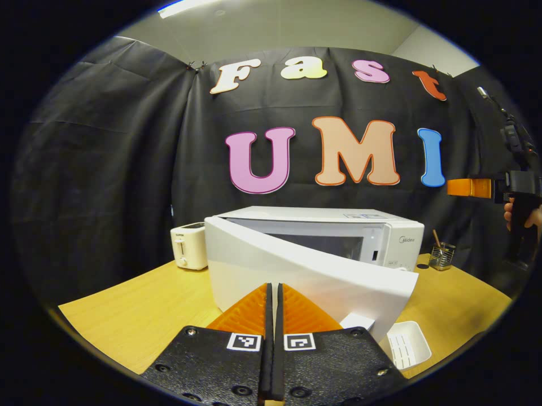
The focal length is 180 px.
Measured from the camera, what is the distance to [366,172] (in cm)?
59.6

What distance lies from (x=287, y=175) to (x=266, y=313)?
0.62 m

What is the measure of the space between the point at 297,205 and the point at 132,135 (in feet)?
2.52

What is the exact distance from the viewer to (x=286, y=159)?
26.56 inches

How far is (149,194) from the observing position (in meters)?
0.67

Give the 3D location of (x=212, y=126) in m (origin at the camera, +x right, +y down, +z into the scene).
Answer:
(-0.287, -0.422, 0.773)

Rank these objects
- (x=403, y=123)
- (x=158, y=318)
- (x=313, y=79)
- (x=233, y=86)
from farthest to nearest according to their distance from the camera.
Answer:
(x=233, y=86)
(x=313, y=79)
(x=403, y=123)
(x=158, y=318)

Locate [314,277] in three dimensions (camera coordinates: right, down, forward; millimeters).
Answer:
(34, 66, 128)

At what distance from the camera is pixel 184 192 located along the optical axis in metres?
0.80

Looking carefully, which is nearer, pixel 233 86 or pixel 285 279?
pixel 285 279

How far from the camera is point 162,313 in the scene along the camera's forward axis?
0.28 meters

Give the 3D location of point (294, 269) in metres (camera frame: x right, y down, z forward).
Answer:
(0.020, 0.064, 0.142)

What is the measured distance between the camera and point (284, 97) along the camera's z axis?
66.8cm

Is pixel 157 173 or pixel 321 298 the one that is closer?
pixel 321 298

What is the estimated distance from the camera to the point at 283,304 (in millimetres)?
106

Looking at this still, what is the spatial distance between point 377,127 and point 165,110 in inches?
38.65

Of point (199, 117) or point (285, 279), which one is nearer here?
point (285, 279)

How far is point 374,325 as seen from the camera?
86 mm

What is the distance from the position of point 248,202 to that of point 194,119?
59.0cm

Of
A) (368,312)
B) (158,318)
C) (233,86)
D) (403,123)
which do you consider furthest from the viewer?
(233,86)

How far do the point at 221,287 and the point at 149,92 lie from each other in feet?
3.16

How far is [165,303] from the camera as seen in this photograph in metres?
0.32

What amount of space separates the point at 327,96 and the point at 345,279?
2.572 feet
